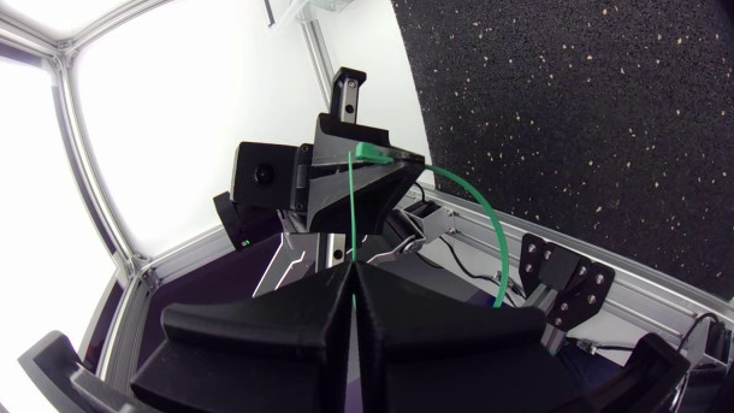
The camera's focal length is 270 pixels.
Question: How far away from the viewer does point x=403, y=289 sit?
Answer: 7.1 cm.

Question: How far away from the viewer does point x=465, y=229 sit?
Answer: 48.4 cm.

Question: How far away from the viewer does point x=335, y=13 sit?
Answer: 56.0 cm.

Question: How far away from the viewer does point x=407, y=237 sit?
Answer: 46.4 cm.

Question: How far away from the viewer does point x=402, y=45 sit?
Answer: 44.2 cm.

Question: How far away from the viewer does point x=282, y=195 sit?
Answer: 19.9 cm.

